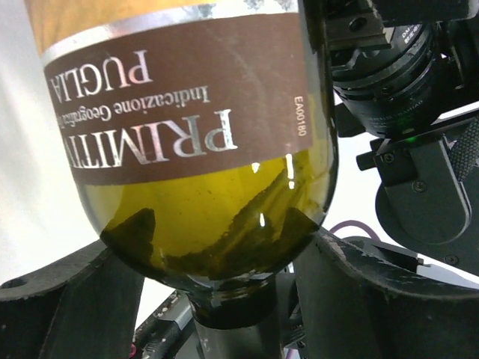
The brown label is at a depth of sixty-three millimetres.
Edge to edge, the brown label spans twenty-nine millimetres.
At full length, the brown label measures close to fifty-nine millimetres.
